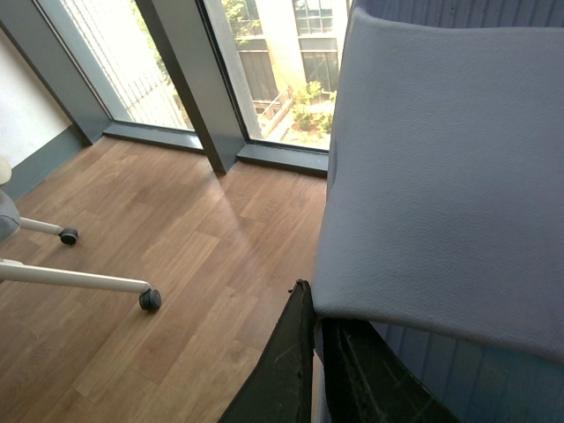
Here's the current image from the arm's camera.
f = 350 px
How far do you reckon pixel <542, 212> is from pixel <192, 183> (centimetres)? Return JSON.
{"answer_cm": 133.0}

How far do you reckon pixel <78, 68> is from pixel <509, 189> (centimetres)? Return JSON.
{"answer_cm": 194.8}

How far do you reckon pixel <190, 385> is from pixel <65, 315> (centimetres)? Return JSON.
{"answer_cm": 50.0}

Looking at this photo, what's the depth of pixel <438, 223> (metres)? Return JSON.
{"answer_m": 0.074}

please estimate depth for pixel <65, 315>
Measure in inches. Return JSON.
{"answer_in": 40.5}

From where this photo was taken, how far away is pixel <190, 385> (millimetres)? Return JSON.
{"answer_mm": 792}

